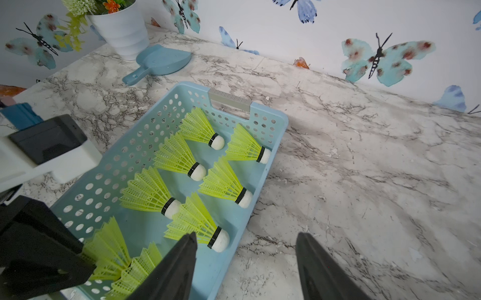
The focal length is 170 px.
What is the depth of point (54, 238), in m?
0.142
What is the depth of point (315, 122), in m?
0.350
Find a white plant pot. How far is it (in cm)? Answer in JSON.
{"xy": [121, 26], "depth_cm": 42.2}
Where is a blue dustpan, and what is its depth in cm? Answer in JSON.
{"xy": [161, 60], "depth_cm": 48.6}
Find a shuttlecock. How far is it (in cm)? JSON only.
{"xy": [174, 157], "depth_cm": 27.2}
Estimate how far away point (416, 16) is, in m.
0.294
